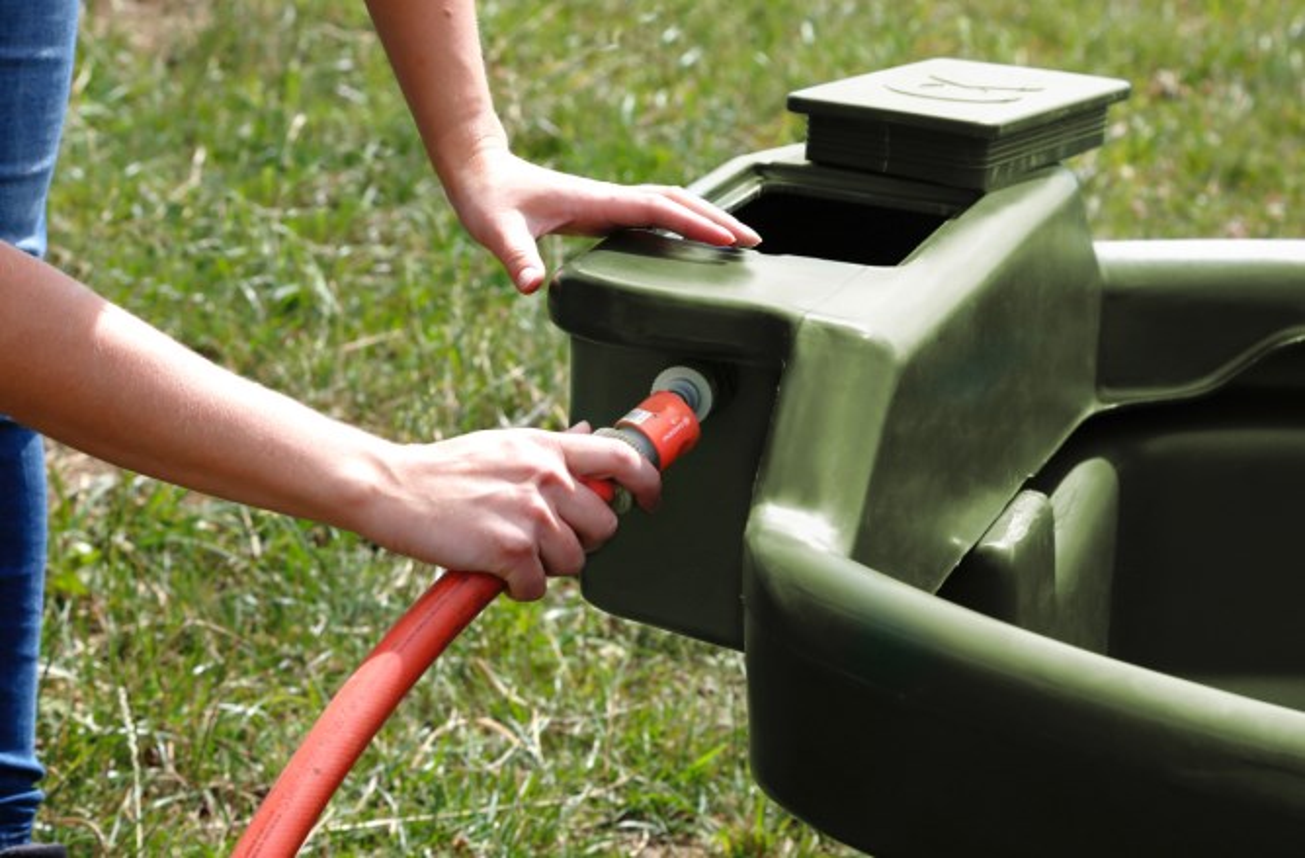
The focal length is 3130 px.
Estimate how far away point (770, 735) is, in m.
1.559
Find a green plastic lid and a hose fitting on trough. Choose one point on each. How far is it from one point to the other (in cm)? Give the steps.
Green plastic lid: pixel (958, 122), depth ~ 184.6 cm
Hose fitting on trough: pixel (663, 423), depth ~ 166.7 cm
Gap in the image plane ~ 24.9 cm
Depth gap = 184.6 - 166.7 = 17.9 cm
Straight-line distance = sqrt(gap in the image plane**2 + depth gap**2) = sqrt(24.9**2 + 17.9**2) = 30.7 cm
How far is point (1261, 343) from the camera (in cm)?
196.5
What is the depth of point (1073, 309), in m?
1.907
